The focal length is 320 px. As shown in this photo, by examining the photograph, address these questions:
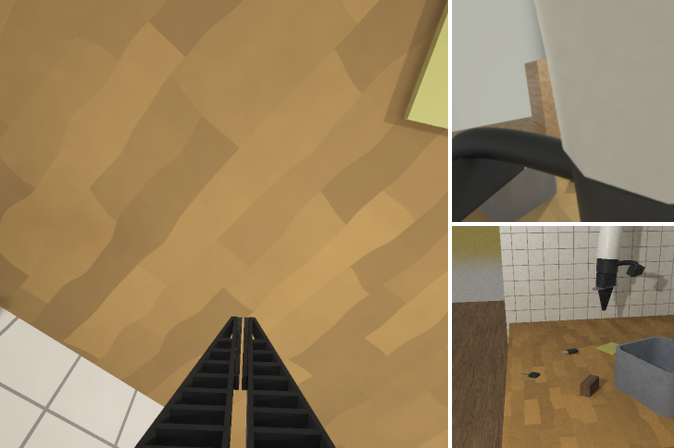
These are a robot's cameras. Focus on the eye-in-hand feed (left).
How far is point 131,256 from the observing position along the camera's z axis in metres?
0.21

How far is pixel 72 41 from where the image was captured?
0.535 ft

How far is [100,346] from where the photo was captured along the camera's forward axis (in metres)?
0.24

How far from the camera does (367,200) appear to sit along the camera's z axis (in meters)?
0.18

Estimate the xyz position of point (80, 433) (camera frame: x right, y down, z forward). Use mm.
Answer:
(-87, 128, 204)

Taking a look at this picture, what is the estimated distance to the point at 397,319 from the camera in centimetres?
21.1

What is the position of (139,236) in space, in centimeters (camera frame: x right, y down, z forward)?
(-5.1, 0.8, 20.1)

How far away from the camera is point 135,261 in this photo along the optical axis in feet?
0.68

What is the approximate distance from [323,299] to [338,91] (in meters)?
0.13

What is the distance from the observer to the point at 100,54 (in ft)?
0.54

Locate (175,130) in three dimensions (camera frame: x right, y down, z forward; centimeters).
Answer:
(-2.6, -5.0, 17.5)

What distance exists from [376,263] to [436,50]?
0.12 metres

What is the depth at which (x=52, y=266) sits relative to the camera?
8.39 inches

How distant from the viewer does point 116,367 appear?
243 mm
